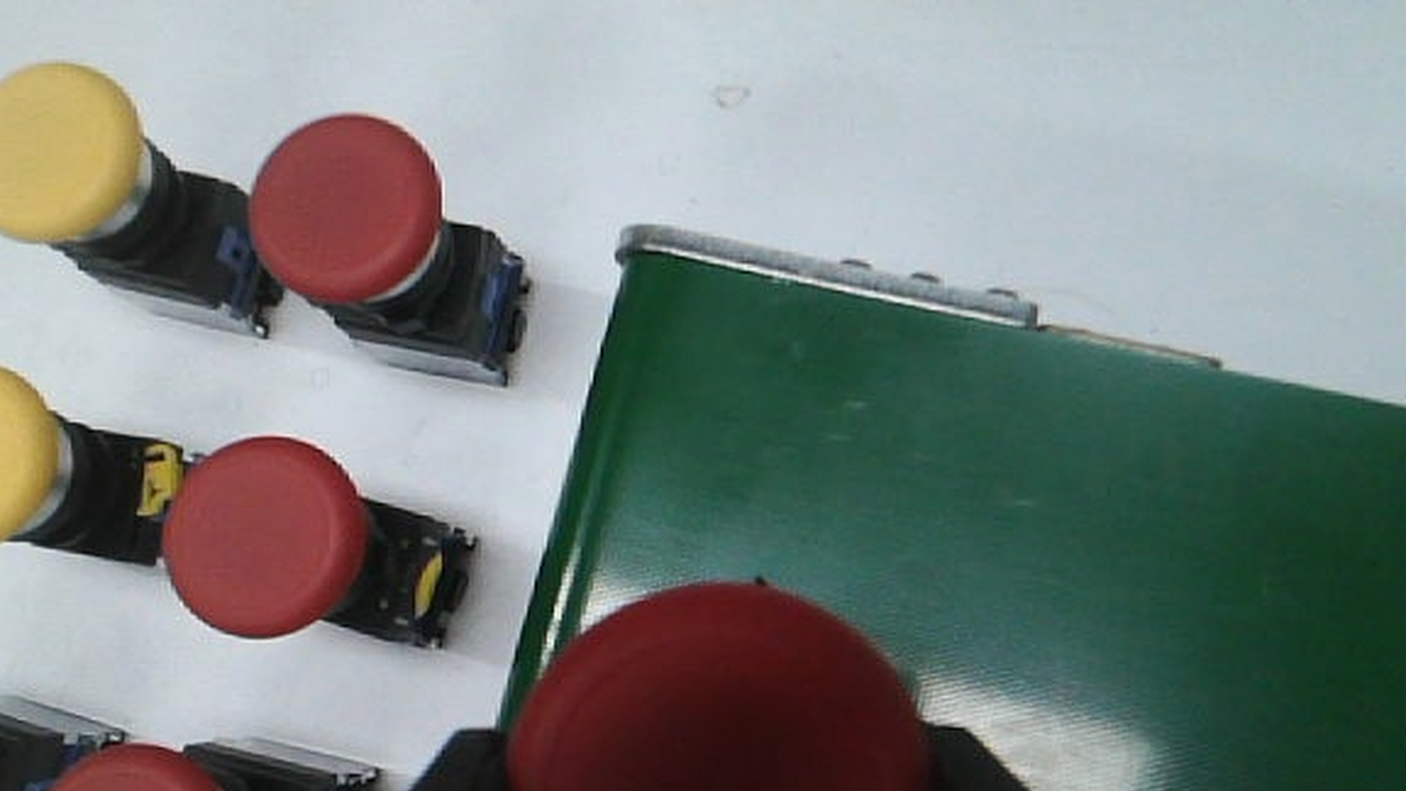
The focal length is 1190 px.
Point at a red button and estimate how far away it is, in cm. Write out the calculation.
Location: (345, 201)
Opposite edges: (250, 208), (440, 208)
Apparent size = 440 - 250 = 190 px
Physical size ≈ 3.7 cm
Distance = focal length × physical size / apparent size = 1190 × 3.7 / 190 = 23.2 cm
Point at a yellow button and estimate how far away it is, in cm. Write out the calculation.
Location: (52, 140)
Opposite edges: (51, 64), (51, 240)
Apparent size = 240 - 64 = 176 px
Physical size ≈ 3.6 cm
Distance = focal length × physical size / apparent size = 1190 × 3.6 / 176 = 24.3 cm
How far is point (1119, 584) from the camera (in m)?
0.210
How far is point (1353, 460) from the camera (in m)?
0.209
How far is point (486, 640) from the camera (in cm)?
29.3
